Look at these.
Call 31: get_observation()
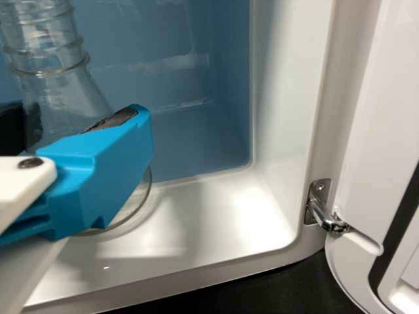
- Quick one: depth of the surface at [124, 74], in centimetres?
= 31.7
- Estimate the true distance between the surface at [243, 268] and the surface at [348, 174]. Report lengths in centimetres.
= 9.4
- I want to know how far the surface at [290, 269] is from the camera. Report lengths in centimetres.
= 19.9
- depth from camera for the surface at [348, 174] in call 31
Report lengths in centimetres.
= 13.8
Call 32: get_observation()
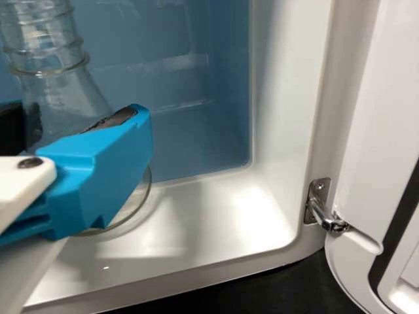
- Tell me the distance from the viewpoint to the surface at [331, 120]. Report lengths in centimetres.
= 13.4
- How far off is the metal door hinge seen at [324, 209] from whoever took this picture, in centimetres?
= 16.1
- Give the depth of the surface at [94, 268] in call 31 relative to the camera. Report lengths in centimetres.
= 18.6
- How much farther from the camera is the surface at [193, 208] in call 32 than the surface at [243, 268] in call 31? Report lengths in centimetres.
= 3.1
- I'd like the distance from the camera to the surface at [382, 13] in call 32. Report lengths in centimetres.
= 10.0
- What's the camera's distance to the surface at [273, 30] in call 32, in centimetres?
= 15.6
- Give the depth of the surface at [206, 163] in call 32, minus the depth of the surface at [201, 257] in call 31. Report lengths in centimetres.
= 7.8
